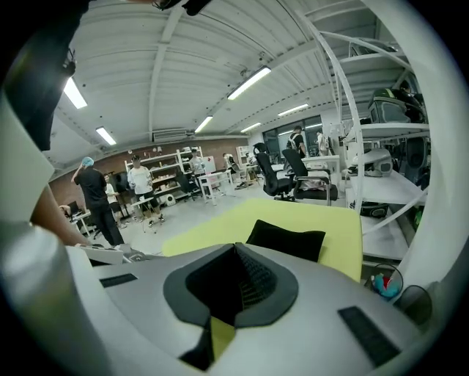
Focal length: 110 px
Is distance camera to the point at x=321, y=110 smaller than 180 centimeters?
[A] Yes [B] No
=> B
